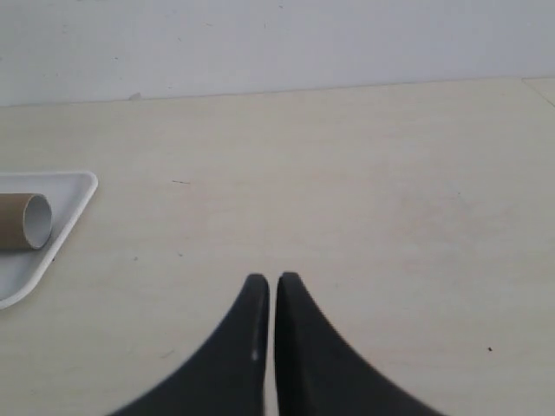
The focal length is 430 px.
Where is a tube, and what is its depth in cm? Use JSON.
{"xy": [22, 221], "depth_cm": 38.7}
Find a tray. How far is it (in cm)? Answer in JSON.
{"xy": [61, 221], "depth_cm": 43.7}
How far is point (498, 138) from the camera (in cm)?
52.5
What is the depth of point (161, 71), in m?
0.672
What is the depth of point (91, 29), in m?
0.633
